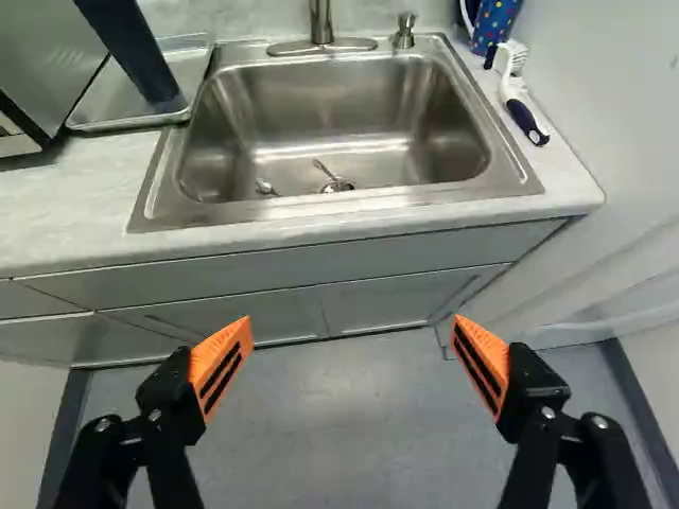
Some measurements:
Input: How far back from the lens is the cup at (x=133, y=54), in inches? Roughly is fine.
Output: 17 in
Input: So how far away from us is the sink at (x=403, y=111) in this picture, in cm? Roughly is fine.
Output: 68 cm
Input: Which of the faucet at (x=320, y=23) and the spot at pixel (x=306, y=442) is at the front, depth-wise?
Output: the faucet at (x=320, y=23)
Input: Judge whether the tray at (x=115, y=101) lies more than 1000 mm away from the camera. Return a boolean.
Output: false
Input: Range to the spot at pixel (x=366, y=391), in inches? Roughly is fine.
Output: 41 in
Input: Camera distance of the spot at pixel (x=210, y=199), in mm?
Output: 473 mm
